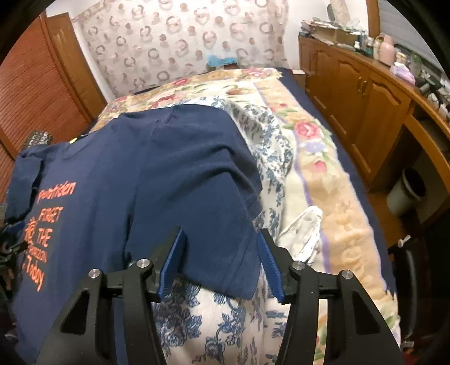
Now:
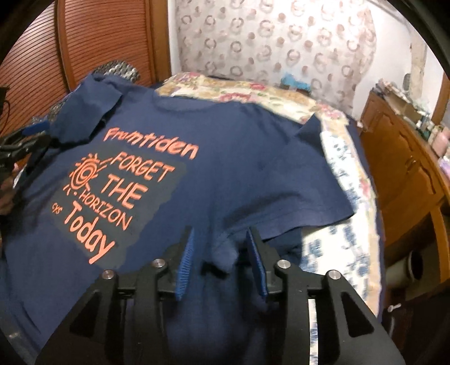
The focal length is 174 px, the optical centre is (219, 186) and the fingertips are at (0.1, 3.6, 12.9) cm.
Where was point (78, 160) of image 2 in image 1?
[26, 226]
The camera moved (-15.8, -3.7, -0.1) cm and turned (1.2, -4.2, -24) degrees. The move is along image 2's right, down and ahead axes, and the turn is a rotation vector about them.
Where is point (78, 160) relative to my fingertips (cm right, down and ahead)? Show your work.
Match in image 1: (26, 226)
Lens distortion: too large to triangulate
Depth: about 20.0 cm
Right of the camera: about -21.6 cm
Down from the camera: about -3.9 cm
From the fingertips = (right, down, depth) - fingertips = (-21.6, -3.9, 20.0) - (0.1, 3.6, 12.9) = (-21.7, -7.5, 7.1) cm
Between the fingers? no
